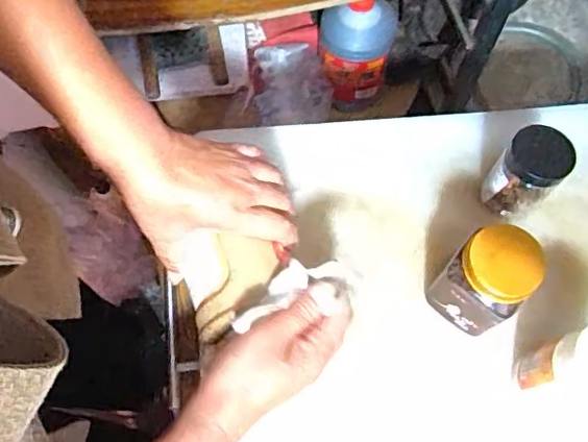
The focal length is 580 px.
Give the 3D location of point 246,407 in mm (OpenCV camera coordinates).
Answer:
(-31, 122, 381)

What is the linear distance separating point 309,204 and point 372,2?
20.80 inches

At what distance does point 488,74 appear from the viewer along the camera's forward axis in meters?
1.239

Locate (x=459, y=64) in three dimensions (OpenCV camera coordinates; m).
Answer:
(0.306, -0.290, 1.075)

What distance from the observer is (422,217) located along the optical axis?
59.2 centimetres

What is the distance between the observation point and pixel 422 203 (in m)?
0.596

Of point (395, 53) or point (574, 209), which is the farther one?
point (395, 53)

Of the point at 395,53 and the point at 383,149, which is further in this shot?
the point at 395,53

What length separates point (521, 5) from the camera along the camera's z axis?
1235 mm

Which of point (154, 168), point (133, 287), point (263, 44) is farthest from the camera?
point (133, 287)

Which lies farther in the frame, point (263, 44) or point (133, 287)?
point (133, 287)

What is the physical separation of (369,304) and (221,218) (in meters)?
0.210

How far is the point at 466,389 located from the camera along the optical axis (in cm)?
54.2

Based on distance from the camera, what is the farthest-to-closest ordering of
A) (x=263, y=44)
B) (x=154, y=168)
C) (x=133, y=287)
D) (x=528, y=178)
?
1. (x=133, y=287)
2. (x=263, y=44)
3. (x=528, y=178)
4. (x=154, y=168)

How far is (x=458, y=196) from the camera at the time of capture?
59.9cm

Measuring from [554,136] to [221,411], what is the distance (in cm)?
37.6

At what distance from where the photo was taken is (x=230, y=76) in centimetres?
91.3

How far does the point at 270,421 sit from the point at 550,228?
0.338 meters

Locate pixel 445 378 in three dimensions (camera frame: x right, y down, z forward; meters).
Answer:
(0.143, 0.149, 0.548)

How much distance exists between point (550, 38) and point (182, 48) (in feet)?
2.472

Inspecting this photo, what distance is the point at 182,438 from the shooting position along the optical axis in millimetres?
367

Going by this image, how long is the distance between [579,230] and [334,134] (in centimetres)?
27.0

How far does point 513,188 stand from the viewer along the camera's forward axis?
55.9cm
